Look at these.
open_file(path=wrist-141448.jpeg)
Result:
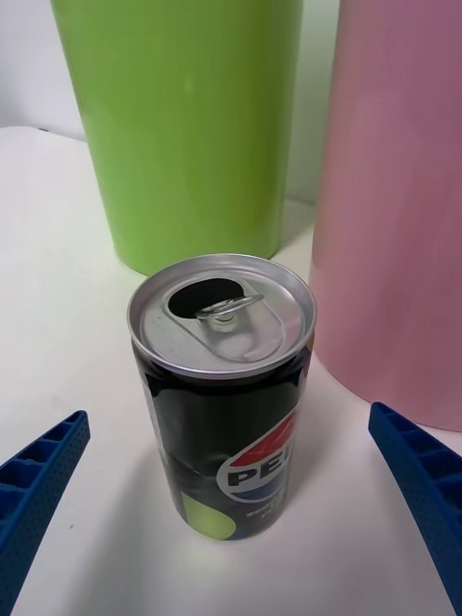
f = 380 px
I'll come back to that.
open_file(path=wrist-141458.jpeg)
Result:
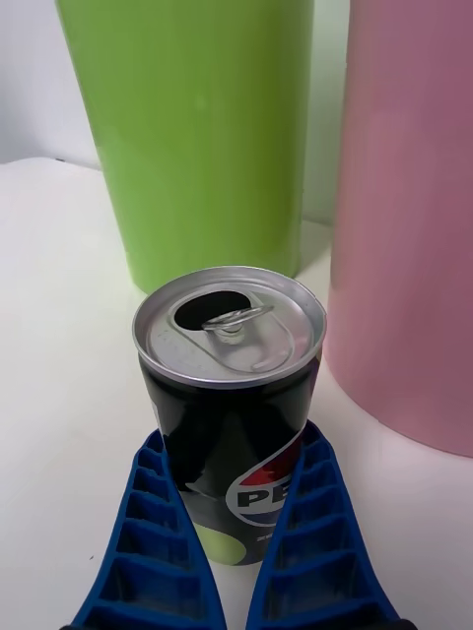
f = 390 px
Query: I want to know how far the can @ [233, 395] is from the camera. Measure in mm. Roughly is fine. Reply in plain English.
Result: Looks like 94 millimetres.
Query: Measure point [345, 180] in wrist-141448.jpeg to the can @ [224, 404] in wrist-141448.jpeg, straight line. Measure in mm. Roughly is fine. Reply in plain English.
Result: It comes to 113 millimetres.
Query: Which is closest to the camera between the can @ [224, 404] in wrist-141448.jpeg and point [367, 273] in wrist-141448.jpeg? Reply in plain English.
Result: The can @ [224, 404] in wrist-141448.jpeg is closest.
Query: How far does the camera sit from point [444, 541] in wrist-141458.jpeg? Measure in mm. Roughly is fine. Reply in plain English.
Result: About 157 millimetres.
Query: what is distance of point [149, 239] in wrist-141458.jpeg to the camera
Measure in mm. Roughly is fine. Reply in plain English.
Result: It's roughly 269 millimetres from the lens.
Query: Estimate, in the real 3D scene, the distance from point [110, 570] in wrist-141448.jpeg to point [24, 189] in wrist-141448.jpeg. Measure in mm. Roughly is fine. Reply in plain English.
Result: Best guess: 428 millimetres.
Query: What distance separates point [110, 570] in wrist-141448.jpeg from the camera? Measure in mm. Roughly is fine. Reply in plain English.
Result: Roughly 143 millimetres.
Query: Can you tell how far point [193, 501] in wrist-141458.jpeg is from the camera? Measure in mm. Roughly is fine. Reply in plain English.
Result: It's 126 millimetres away.
